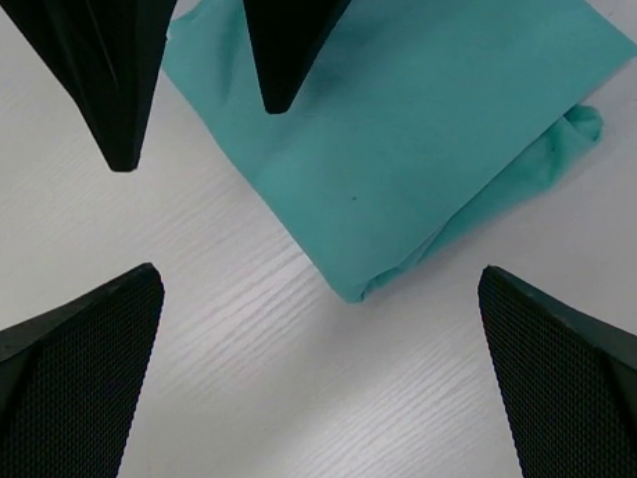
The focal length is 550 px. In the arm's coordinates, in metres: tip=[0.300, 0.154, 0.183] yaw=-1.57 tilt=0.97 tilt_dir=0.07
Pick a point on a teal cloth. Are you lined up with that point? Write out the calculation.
Teal cloth: pixel (433, 114)
Spot straight below the gripper: (349, 268)
Error right in the picture ≈ 0.044 m
Error up in the picture ≈ 0.078 m
Picture right, in the arm's axes = (cos(yaw), sin(yaw)) = (cos(-1.57), sin(-1.57)) = (0.001, -1.000)
Picture up, in the arm's axes = (-sin(yaw), cos(yaw)) = (1.000, 0.001)
Move = error right * picture right + error up * picture up = 0.044 * (0.001, -1.000) + 0.078 * (1.000, 0.001) = (0.078, -0.044) m
Goal = tip + move = (0.300, 0.154) + (0.078, -0.044) = (0.378, 0.110) m
Distance to move = sqrt(0.078^2 + (-0.044)^2) = 0.090 m
Lined up (within 0.02 m)? 0.090 >= 0.02, so no
